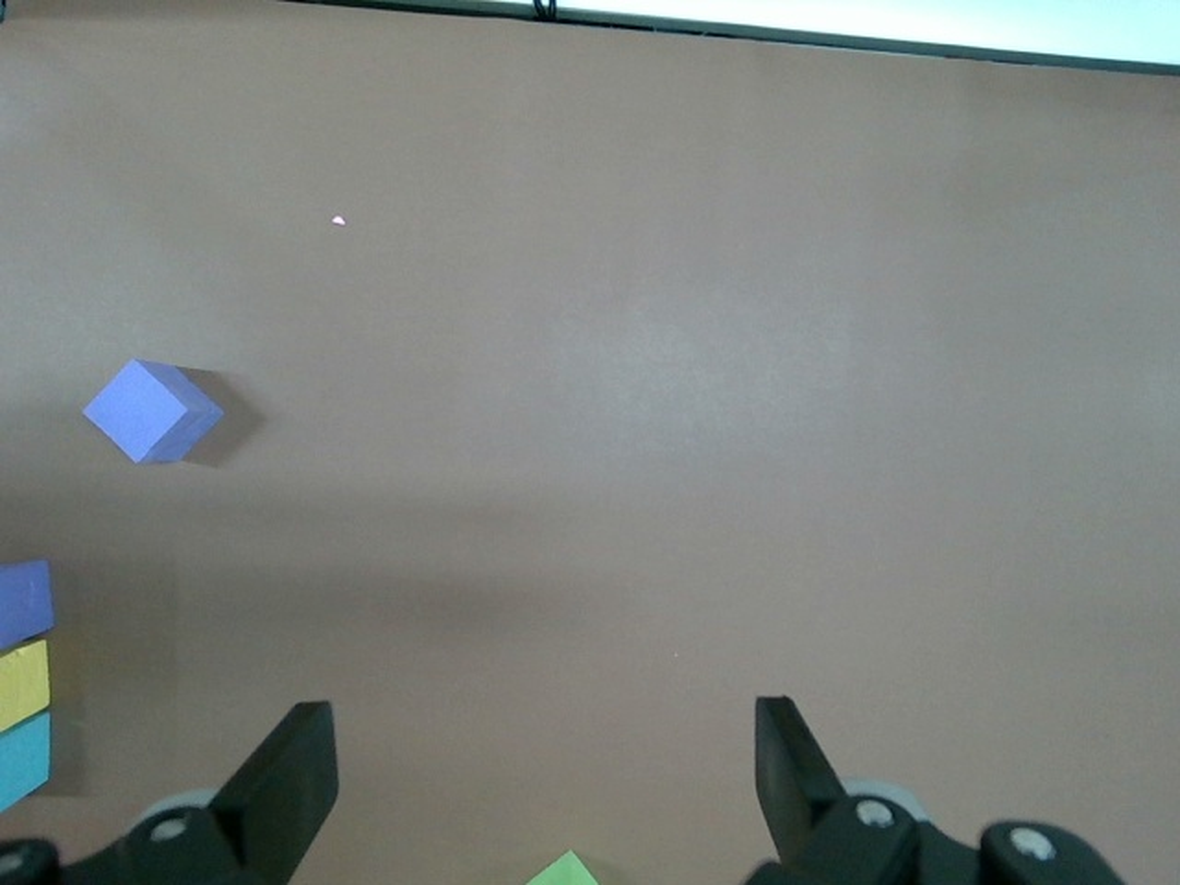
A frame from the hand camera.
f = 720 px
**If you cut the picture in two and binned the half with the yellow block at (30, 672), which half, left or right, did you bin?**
Left.

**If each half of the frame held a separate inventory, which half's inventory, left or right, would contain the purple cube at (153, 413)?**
Left.

